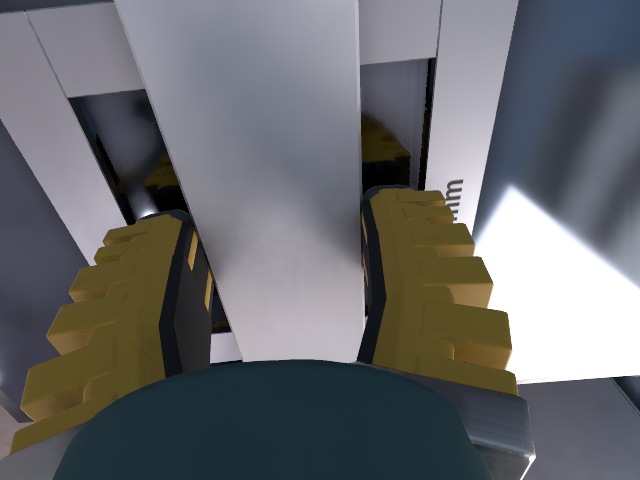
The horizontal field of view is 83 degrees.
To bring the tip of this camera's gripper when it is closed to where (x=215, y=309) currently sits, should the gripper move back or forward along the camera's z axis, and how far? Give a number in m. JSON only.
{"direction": "forward", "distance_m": 0.035}

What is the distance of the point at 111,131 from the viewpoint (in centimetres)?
10.6

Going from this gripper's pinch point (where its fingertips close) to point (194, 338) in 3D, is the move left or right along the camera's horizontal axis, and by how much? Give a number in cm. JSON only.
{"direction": "left", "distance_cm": 2.0}

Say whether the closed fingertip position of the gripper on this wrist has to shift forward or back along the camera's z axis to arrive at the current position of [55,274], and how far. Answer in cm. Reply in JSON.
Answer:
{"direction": "forward", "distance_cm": 1.8}

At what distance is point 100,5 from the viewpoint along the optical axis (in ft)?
0.280

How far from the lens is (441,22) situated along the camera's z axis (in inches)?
3.65

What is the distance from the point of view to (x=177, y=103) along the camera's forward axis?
9.2 centimetres

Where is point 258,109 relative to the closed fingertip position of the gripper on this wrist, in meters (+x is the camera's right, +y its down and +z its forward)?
(-0.004, -0.039, -0.023)

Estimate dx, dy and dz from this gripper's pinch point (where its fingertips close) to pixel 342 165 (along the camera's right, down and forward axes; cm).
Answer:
(1.9, -2.7, -1.2)

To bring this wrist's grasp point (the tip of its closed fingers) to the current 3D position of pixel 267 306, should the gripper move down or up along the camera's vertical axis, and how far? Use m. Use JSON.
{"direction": "down", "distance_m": 0.020}

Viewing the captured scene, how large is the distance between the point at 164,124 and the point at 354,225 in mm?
63

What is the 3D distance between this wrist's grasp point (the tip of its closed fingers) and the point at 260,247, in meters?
0.009

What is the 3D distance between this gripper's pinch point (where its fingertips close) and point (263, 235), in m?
0.009

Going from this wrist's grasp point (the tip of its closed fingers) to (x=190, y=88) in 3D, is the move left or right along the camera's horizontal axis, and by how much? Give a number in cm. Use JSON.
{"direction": "left", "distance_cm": 2.0}

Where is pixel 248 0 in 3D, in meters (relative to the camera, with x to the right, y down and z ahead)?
(-0.016, -0.053, 0.080)

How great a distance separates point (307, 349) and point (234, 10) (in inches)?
4.86

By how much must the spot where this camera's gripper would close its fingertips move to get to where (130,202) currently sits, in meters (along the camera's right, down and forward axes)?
(-0.051, -0.018, 0.003)

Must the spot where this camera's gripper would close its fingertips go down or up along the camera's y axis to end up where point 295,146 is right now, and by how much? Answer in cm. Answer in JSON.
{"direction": "up", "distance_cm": 3.1}

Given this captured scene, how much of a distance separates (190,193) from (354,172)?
4.9 cm

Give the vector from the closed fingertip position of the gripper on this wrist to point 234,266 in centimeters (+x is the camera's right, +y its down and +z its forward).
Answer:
(-1.8, 0.4, 0.7)
